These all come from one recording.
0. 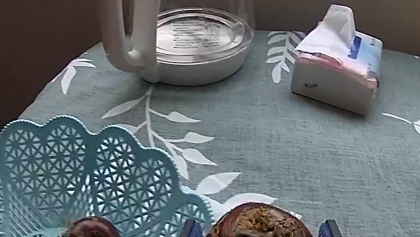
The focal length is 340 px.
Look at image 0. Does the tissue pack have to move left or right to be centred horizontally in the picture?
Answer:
Left
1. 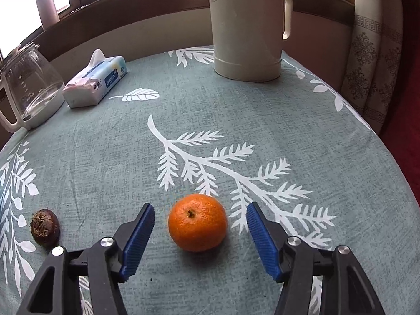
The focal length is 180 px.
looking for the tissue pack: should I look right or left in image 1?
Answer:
Left
